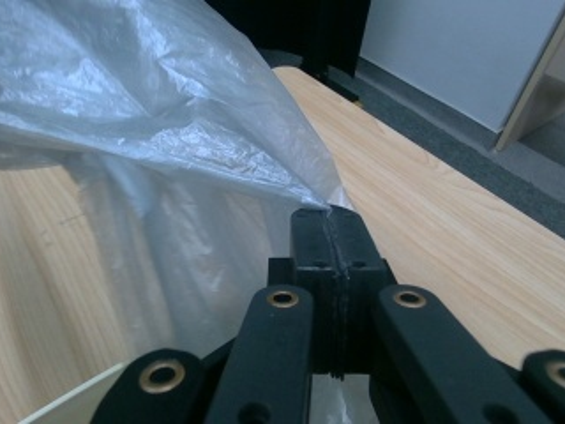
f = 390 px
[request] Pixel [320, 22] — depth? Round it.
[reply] 142 cm.
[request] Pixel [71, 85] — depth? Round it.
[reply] 14 cm.
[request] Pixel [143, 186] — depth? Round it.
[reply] 13 cm.
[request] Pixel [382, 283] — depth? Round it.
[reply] 8 cm.
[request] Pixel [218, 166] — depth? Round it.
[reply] 13 cm.
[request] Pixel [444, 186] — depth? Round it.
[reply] 42 cm.
